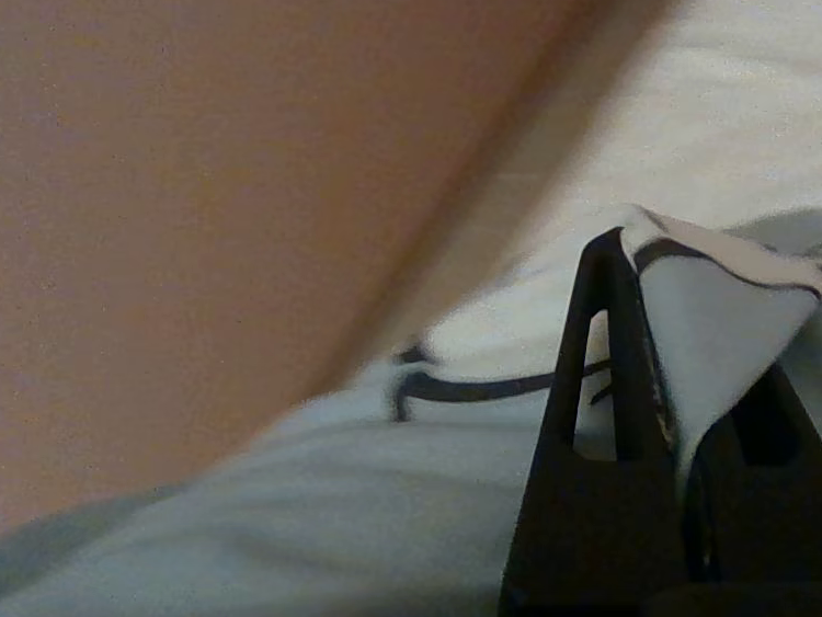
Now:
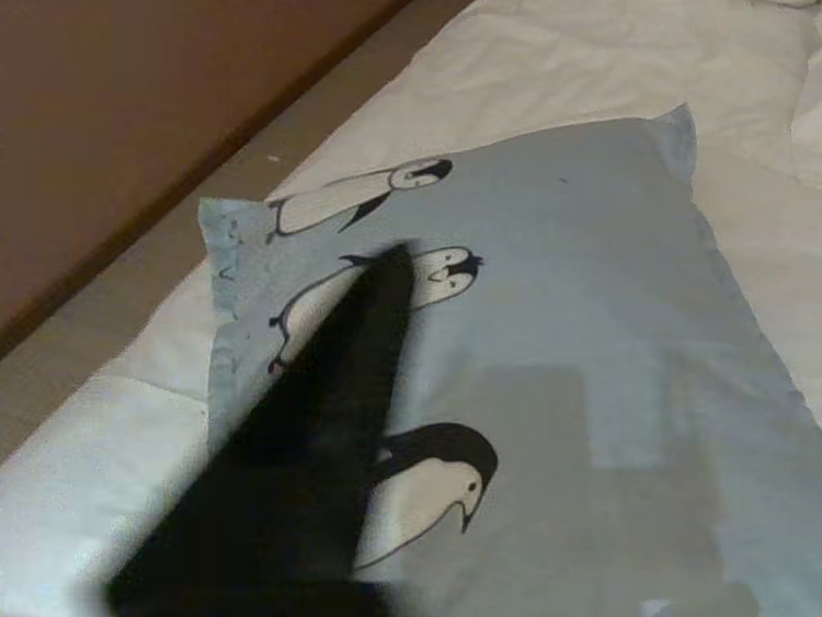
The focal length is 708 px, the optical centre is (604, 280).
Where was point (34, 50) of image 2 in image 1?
[309, 145]
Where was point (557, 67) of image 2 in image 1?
[762, 111]
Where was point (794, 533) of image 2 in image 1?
out of view
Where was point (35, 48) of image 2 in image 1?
[310, 143]
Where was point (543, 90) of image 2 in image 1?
[746, 149]
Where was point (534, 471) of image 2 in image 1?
out of view
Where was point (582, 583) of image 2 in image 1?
out of view
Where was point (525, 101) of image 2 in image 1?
[726, 169]
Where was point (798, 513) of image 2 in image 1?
out of view
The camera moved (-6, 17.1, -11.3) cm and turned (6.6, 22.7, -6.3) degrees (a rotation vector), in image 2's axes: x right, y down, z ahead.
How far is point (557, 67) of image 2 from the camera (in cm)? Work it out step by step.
Same point in image 1: (762, 111)
Lens distortion: small
Corrected for the turn = (762, 111) rotated by (-6.6, -22.7, 6.3) degrees = (490, 200)
Parallax in y = 200 - 67 = 133 px
Pixels from centre = 200 - 280 = -80 px
Depth = (focal length * move down - pixels from centre * move ahead) / parallax = (708 * 17.1 - (-80) * (-11.3)) / 133 = (12106.8 - 904) / 133 = 11202.8 / 133 = 84.2 cm
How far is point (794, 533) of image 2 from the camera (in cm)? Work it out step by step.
Same point in image 1: out of view, so can't triangulate
Depth ≈ 28.4 cm
